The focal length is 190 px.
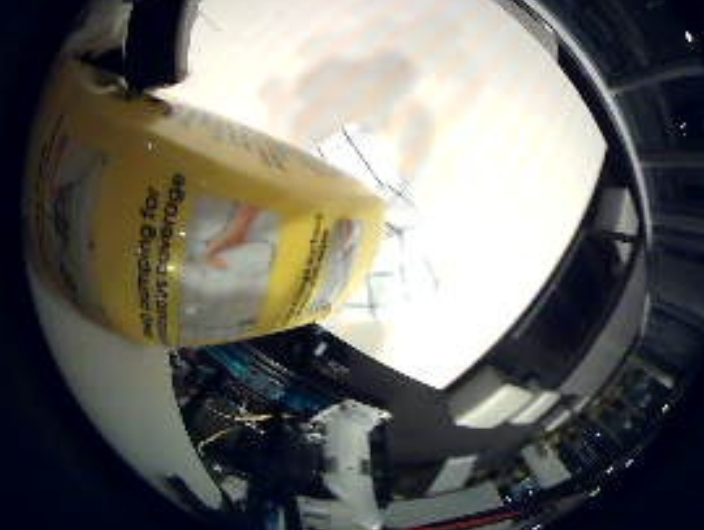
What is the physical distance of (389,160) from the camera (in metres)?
0.319

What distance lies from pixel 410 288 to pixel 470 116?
37.7 cm

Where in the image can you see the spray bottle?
(183,223)

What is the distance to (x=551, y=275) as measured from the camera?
100.2cm

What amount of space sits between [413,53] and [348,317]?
590 millimetres

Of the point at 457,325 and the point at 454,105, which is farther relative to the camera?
the point at 457,325

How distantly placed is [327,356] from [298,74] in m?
0.673

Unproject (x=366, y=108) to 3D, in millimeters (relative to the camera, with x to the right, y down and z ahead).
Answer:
(20, -292, 294)

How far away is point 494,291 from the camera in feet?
1.259

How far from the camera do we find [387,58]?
0.830ft

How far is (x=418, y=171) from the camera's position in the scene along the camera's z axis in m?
0.321

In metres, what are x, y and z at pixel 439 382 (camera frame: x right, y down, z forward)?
(0.212, 0.324, 0.470)

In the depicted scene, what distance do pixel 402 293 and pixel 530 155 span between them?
424 mm

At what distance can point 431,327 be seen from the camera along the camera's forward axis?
42.1cm

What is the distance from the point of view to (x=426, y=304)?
1.319 feet

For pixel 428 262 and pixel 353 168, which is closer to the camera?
pixel 353 168

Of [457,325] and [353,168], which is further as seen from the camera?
[457,325]

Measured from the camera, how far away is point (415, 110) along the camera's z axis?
0.935 ft
